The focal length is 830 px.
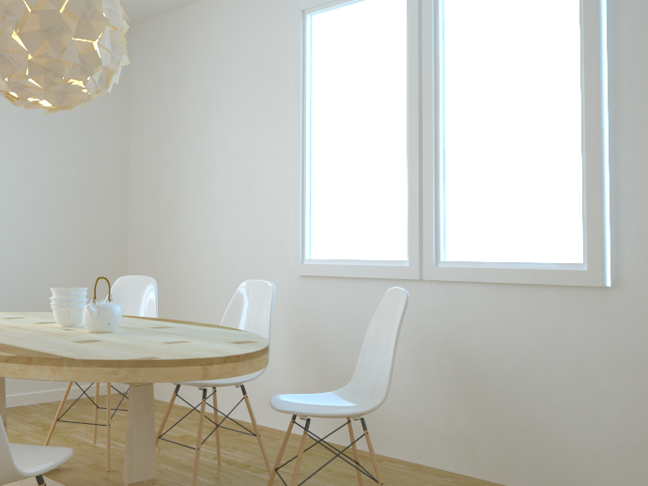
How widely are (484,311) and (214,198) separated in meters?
2.17

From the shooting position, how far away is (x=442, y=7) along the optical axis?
4032 millimetres

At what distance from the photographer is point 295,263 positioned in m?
4.72

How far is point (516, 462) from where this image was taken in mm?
3726

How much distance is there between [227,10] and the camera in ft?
17.3

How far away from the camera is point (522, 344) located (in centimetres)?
370

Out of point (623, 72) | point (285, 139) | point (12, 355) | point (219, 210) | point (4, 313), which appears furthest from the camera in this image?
point (219, 210)

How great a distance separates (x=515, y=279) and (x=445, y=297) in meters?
0.43

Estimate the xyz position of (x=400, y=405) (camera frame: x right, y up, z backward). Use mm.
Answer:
(383, -811, -4211)

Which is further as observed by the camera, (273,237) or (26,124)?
(26,124)

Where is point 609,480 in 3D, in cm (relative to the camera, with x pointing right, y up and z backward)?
(115, -95, -341)

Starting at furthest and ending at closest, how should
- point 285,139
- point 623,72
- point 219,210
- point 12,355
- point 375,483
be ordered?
point 219,210 → point 285,139 → point 375,483 → point 623,72 → point 12,355

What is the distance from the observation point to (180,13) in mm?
5665

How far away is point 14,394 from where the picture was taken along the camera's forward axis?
554 cm

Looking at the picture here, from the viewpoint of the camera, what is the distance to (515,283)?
3728mm

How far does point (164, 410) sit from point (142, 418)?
2676 mm

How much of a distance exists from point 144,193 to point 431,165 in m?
2.68

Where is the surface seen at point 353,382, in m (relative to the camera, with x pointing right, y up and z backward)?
(0.12, -0.56, -3.37)

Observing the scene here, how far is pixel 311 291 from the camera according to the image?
4691 millimetres

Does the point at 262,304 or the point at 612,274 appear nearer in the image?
the point at 612,274

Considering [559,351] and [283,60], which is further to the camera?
[283,60]

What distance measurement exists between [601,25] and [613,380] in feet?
4.75

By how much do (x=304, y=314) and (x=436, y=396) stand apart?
3.27 ft
